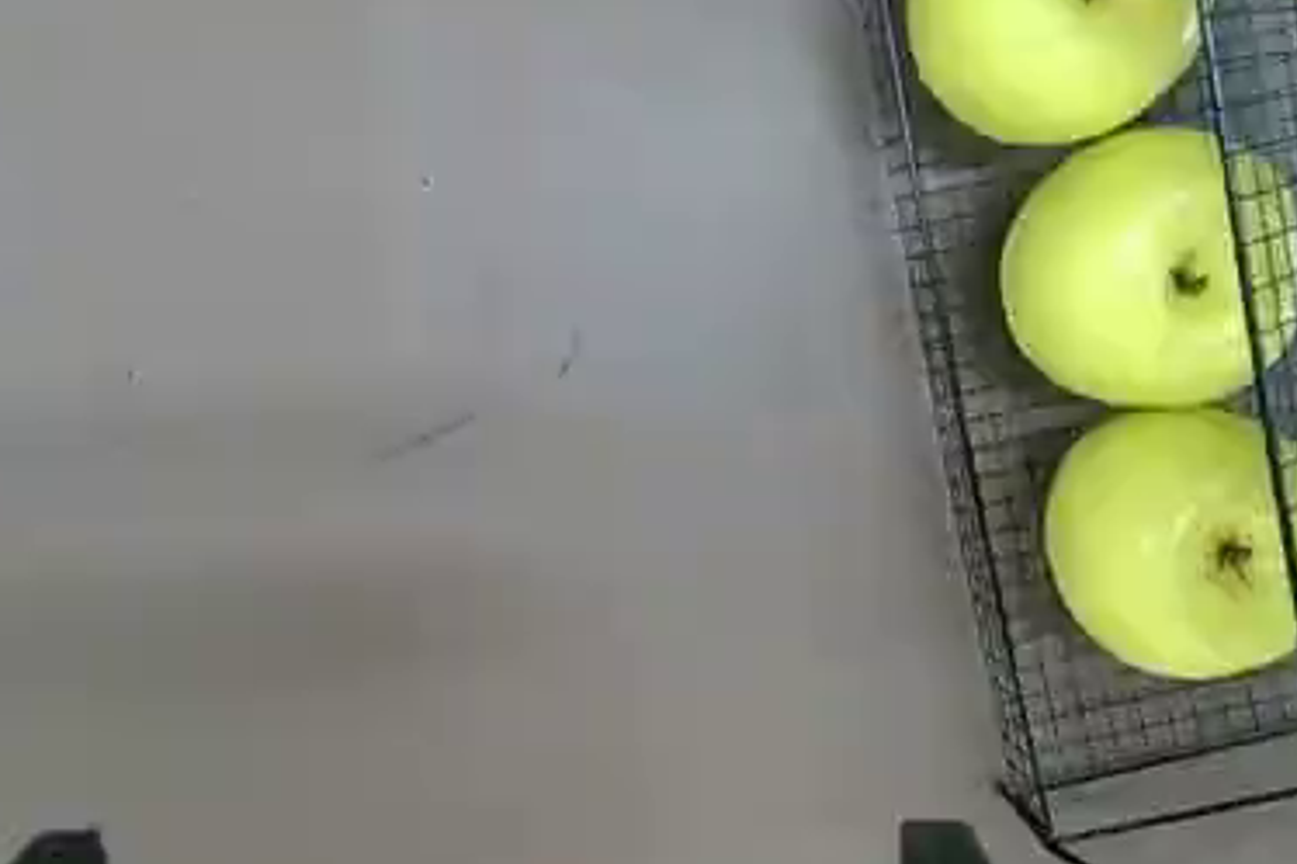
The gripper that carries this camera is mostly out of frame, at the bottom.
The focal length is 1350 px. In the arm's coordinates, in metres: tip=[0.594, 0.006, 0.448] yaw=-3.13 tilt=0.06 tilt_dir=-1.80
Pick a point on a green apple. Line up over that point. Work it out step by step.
Green apple: at (1166, 556)
Spot straight below the gripper: (560, 433)
Offset right in the image ≈ 0.230 m
Offset up in the image ≈ -0.039 m
Image right, in the arm's axes = (cos(yaw), sin(yaw)) = (cos(-3.13), sin(-3.13)) = (-1.000, -0.012)
Image up, in the arm's axes = (-sin(yaw), cos(yaw)) = (0.012, -1.000)
Move = offset right * image right + offset up * image up = 0.230 * (-1.000, -0.012) + (-0.039) * (0.012, -1.000) = (-0.230, 0.036) m
New position = tip + move = (0.594, 0.006) + (-0.230, 0.036) = (0.364, 0.042) m
Distance to move = sqrt((-0.230)^2 + 0.036^2) = 0.233 m
Lined up before moving (within 0.02 m)? 0.233 >= 0.02, so no
